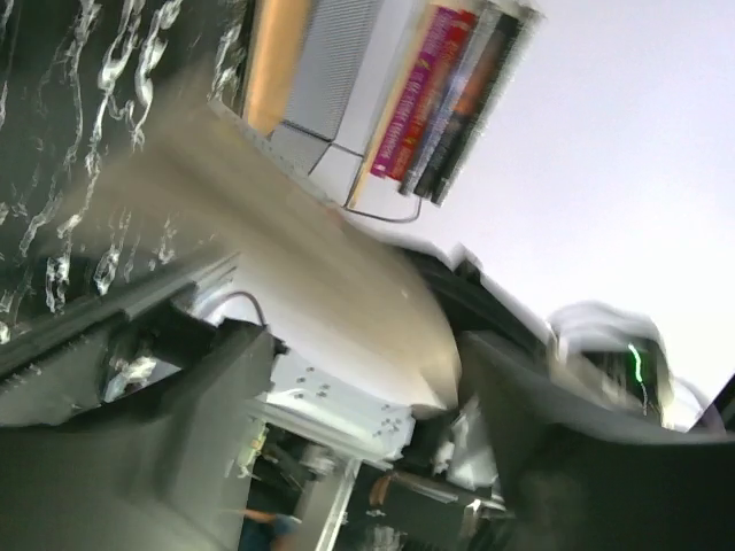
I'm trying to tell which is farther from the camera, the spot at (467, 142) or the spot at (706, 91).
It's the spot at (706, 91).
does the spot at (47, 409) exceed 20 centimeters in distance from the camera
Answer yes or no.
yes
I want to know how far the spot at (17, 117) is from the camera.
Close to 22.6 centimeters.
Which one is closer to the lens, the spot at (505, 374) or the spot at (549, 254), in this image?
The spot at (505, 374) sits closer.
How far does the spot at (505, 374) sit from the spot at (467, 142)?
About 43.1 centimeters apart.
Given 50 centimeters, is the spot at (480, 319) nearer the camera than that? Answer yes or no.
yes
